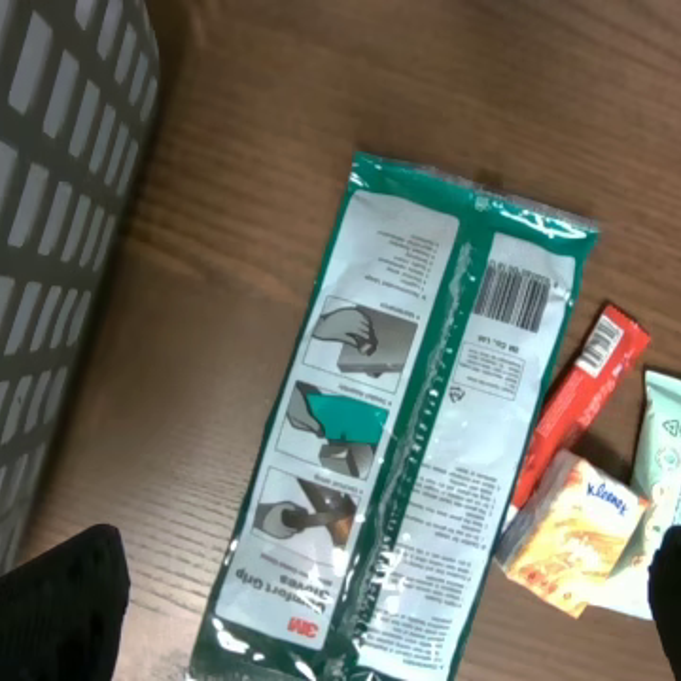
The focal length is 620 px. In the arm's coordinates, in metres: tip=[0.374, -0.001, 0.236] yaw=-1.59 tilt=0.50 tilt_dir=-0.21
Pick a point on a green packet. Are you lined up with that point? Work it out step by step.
Green packet: pixel (347, 593)
Spot straight below the gripper: (338, 420)
Error right in the image ≈ 0.006 m
Error up in the image ≈ -0.090 m
Image right, in the arm's axes = (cos(yaw), sin(yaw)) = (cos(-1.59), sin(-1.59)) = (-0.019, -1.000)
Image up, in the arm's axes = (-sin(yaw), cos(yaw)) = (1.000, -0.019)
Move = error right × image right + error up × image up = 0.006 × (-0.019, -1.000) + (-0.090) × (1.000, -0.019) = (-0.090, -0.004) m
Goal = tip + move = (0.374, -0.001) + (-0.090, -0.004) = (0.284, -0.005) m
Distance to move = √((-0.090)² + (-0.004)²) = 0.090 m
Lined up (within 0.02 m)? 0.090 ≥ 0.02, so no
